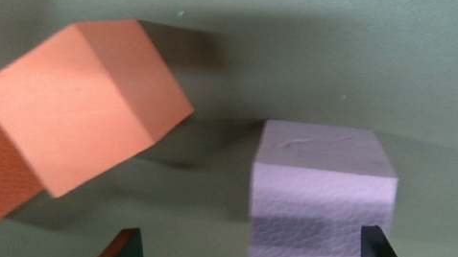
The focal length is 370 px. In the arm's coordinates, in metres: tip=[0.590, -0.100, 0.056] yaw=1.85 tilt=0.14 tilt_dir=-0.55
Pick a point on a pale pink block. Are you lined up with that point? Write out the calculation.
Pale pink block: pixel (317, 204)
Spot straight below the gripper: (252, 230)
Offset right in the image ≈ 0.029 m
Offset up in the image ≈ 0.014 m
Image right, in the arm's axes = (cos(yaw), sin(yaw)) = (cos(1.85), sin(1.85)) = (-0.276, 0.961)
Image up, in the arm's axes = (-sin(yaw), cos(yaw)) = (-0.961, -0.276)
Move = offset right × image right + offset up × image up = 0.029 × (-0.276, 0.961) + 0.014 × (-0.961, -0.276) = (-0.021, 0.024) m
Goal = tip + move = (0.590, -0.100) + (-0.021, 0.024) = (0.569, -0.076) m
Length of the move = √((-0.021)² + 0.024²) = 0.032 m
Lined up (within 0.02 m)? 0.032 ≥ 0.02, so no
